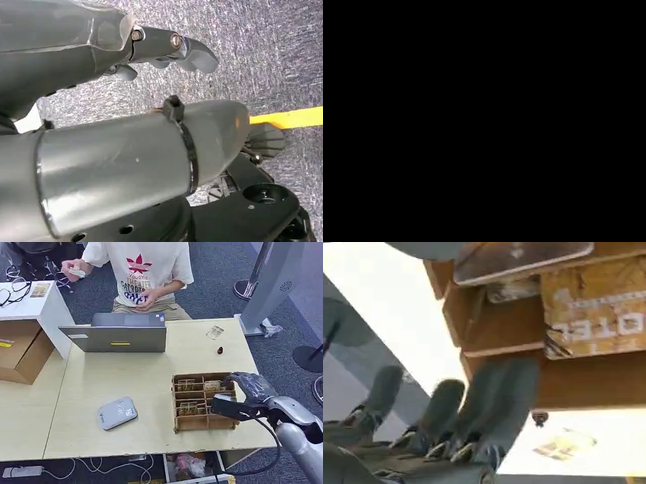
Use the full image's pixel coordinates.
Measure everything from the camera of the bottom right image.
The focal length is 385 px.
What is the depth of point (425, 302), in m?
0.33
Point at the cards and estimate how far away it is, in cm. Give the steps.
Location: (613, 306)
Opposite edges: (606, 261), (617, 353)
Size in pixels = sqrt((617 - 606)^2 + (353 - 261)^2) = 93 px
Physical size: about 3.9 cm
Distance from the camera = focal length * physical size / size in pixels = 385 * 3.9 / 93 = 16.1 cm
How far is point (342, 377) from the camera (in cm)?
185.8
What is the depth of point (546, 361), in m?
0.20
